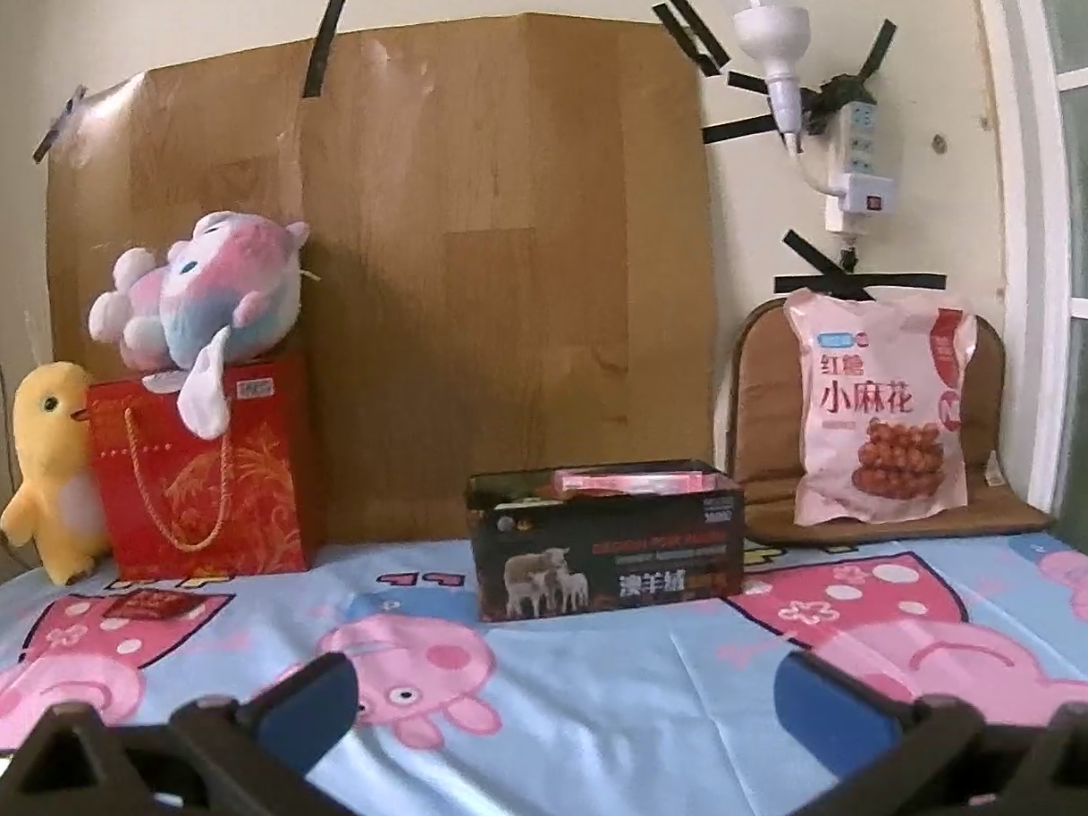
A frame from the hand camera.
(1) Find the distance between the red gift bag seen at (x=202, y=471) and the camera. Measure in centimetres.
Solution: Roughly 52.7 cm.
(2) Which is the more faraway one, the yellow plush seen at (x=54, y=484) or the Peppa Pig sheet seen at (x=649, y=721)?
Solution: The yellow plush.
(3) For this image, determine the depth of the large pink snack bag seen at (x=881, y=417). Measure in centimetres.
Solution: Roughly 59.0 cm.
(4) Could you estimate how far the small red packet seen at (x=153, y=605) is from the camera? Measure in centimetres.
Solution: Roughly 47.0 cm.
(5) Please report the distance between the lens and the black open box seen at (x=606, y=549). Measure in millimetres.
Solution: Roughly 465 mm.
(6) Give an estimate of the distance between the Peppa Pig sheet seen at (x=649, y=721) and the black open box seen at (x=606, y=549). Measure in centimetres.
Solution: Roughly 14.7 cm.
